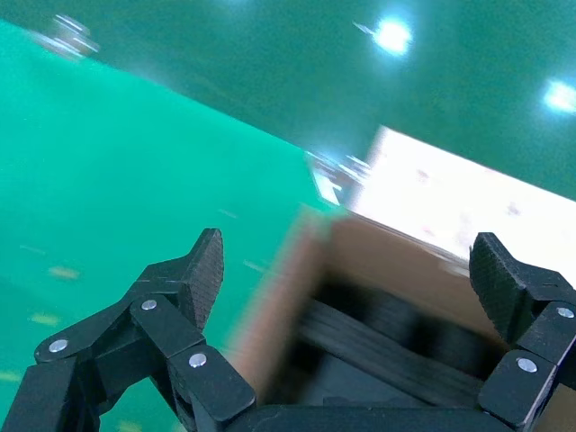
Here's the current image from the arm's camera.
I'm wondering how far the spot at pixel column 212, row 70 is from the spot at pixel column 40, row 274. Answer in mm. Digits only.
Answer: 304
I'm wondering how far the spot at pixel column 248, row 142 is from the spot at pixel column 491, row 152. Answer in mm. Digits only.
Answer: 296
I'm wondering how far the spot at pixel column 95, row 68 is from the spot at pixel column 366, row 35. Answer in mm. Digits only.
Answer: 335
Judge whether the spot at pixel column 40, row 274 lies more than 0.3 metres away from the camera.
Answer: Yes.
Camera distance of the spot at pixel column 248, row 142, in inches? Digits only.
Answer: 19
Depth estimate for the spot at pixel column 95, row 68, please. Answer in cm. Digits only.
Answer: 50
